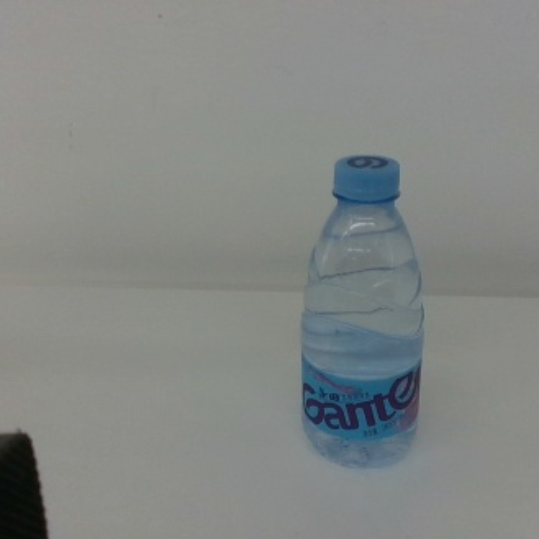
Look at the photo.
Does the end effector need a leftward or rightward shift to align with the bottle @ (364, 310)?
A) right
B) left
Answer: A)
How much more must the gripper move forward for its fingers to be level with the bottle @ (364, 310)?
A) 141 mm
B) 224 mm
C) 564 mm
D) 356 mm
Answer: B)
